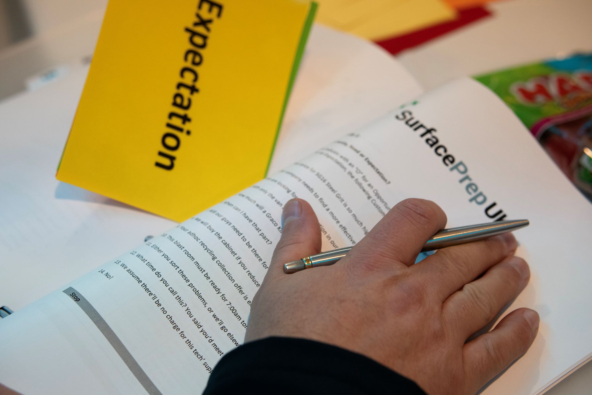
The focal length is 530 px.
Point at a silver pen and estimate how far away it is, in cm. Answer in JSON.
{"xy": [429, 246], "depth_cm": 28.1}
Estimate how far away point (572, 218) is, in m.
0.32
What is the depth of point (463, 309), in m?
0.26
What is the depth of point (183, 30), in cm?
34.1
